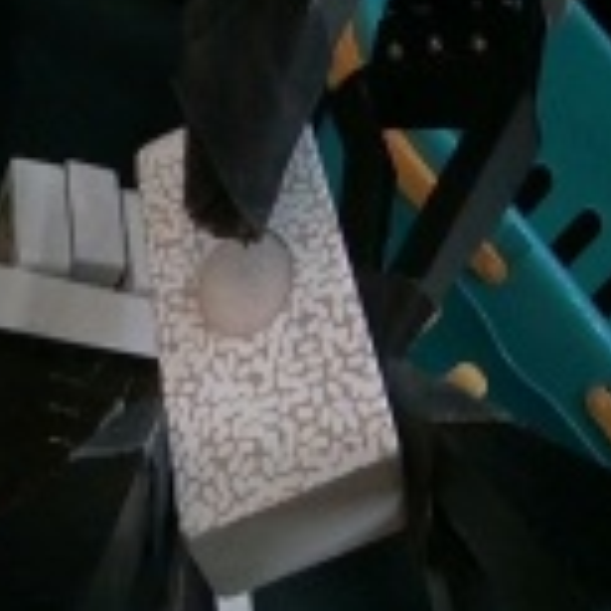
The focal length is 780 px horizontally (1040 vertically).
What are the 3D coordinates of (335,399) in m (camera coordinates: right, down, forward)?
(0.004, 0.011, 0.122)

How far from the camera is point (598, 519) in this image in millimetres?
90

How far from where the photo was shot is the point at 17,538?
8.7 centimetres

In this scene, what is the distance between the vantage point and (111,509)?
0.310 ft

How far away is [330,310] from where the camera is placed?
0.128m

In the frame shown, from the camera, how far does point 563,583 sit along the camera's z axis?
0.082 m

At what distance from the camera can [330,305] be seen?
0.128m

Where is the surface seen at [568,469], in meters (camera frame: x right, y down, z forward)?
(0.034, 0.016, 0.102)

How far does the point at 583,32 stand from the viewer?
0.401m

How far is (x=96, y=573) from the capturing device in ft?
0.267

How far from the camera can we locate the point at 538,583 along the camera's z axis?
3.47 inches

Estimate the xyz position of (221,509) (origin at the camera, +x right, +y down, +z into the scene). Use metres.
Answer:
(-0.013, 0.023, 0.119)
